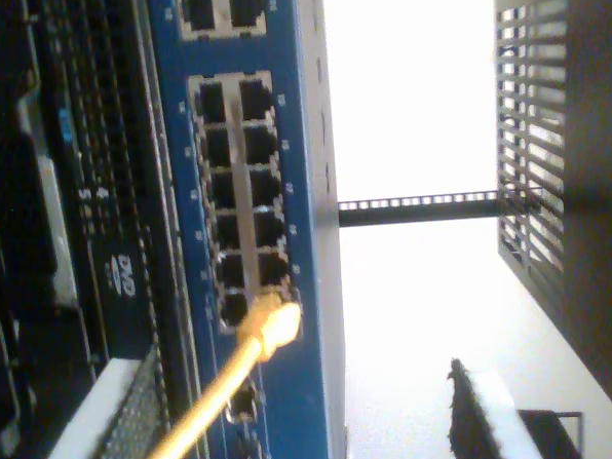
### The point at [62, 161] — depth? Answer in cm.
19.0 centimeters

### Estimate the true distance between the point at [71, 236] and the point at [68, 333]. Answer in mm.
33 millimeters

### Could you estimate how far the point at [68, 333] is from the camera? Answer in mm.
206 millimeters

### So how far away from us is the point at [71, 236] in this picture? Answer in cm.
19.8 centimeters

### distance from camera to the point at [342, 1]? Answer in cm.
101.8 centimeters

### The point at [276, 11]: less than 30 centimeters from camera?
yes

